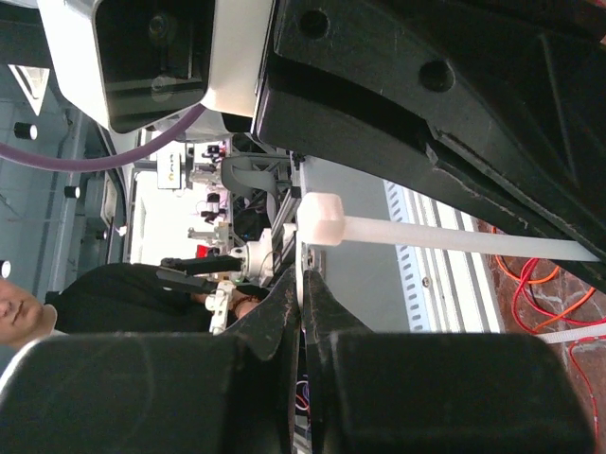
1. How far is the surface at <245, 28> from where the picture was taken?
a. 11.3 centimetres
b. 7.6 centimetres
a.
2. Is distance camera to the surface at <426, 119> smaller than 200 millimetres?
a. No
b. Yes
b.
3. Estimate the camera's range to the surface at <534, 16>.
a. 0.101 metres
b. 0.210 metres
a.
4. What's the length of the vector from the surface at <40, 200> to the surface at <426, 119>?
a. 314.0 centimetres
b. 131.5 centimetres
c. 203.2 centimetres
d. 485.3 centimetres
d.
